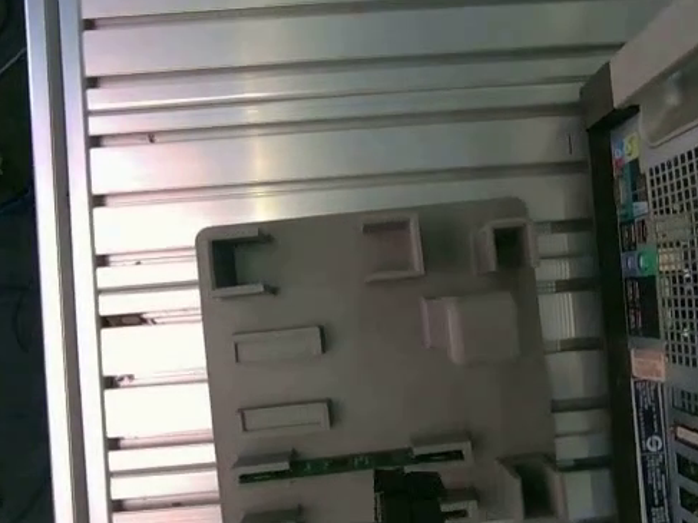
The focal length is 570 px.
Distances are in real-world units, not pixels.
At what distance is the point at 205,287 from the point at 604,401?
270 millimetres

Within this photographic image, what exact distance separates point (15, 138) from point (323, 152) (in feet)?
3.600

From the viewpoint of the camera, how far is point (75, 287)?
373mm

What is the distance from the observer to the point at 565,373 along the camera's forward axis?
36.7 centimetres

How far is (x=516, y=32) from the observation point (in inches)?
15.04

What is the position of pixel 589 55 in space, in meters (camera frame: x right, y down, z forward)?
(0.163, -0.140, 0.380)

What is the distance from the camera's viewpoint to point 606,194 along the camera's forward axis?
0.354 m

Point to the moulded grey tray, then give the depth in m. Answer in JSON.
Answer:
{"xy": [360, 391], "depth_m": 0.359}

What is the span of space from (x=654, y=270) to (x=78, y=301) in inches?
13.98

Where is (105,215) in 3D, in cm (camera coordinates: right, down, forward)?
(-15.9, -3.0, 37.7)

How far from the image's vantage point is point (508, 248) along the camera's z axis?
0.356m

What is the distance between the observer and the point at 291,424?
349mm

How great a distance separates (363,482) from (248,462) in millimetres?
73

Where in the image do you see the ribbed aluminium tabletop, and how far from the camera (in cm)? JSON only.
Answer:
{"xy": [344, 70], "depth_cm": 38.3}

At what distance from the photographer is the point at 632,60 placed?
0.980 feet

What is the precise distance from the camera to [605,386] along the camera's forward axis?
36.6 cm

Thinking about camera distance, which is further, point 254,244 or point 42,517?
point 42,517

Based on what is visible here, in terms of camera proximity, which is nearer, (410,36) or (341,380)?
(341,380)

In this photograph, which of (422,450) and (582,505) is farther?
(582,505)
